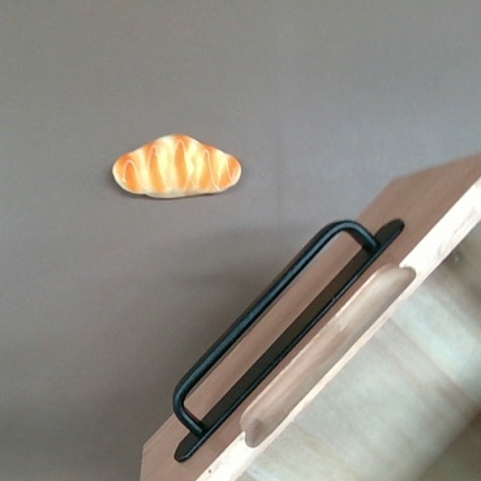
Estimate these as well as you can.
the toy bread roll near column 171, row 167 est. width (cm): 6.3
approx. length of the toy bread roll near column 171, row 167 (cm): 13.2
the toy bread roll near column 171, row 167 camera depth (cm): 51.8
